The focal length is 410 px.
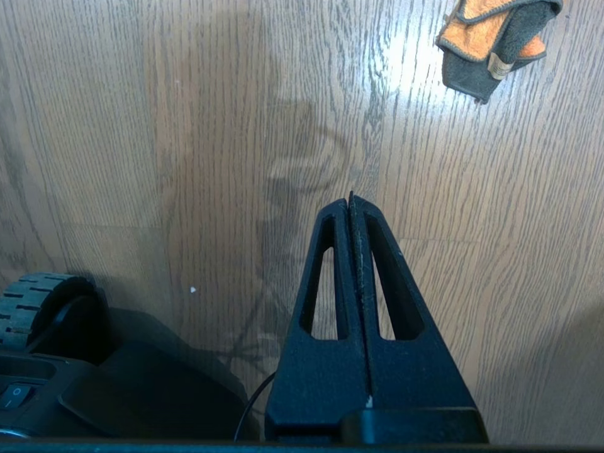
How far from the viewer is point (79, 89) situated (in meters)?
0.44

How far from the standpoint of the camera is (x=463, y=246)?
46.6cm

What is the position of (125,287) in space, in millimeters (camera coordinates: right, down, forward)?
(-229, 79, 525)

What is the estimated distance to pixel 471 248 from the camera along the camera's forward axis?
46.6 cm

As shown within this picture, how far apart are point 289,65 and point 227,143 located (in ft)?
0.35

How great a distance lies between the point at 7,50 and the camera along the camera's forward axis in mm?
429

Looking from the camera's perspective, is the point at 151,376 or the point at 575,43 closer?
the point at 575,43

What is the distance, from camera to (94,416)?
0.32 m

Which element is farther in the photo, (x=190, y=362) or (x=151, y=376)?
(x=190, y=362)

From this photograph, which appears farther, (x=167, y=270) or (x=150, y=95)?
(x=167, y=270)

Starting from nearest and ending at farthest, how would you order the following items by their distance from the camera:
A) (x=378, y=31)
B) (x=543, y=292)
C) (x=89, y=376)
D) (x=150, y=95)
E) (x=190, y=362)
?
(x=89, y=376)
(x=378, y=31)
(x=150, y=95)
(x=543, y=292)
(x=190, y=362)

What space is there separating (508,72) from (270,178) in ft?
0.85

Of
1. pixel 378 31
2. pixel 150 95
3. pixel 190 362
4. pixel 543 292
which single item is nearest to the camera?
pixel 378 31

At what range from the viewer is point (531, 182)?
433 mm

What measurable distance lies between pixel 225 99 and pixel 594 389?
60.4cm

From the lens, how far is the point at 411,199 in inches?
17.71

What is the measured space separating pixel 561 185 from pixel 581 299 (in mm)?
154

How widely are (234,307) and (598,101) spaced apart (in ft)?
1.54

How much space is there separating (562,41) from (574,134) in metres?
0.09

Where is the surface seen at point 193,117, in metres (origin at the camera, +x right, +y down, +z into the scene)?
(-0.118, -0.119, 0.439)

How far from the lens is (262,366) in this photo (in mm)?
551

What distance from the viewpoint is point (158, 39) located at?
16.25 inches

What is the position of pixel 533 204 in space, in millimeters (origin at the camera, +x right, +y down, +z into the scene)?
(260, -25, 441)
